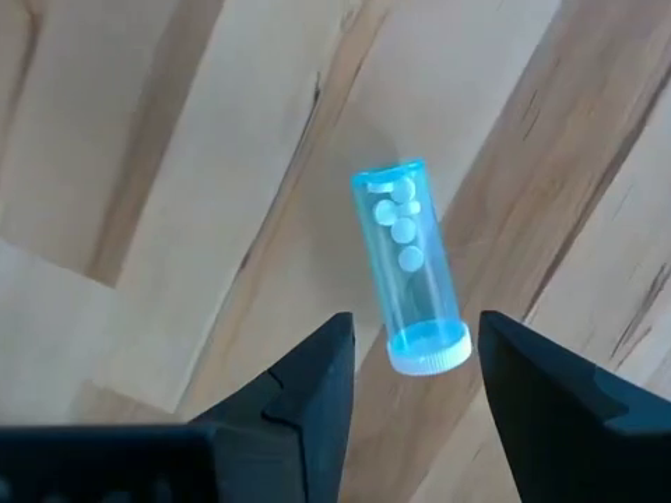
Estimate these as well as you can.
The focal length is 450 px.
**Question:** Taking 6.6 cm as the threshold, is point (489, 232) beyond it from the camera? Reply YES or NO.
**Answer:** YES

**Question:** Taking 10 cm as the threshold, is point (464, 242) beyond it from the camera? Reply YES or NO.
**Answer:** YES

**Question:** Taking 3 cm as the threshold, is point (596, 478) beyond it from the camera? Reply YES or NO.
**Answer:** YES

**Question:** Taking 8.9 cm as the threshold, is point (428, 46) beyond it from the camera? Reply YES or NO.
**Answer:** YES

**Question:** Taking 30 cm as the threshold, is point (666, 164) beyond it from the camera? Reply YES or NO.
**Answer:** NO

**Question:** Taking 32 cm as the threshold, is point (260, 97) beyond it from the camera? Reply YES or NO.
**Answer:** NO

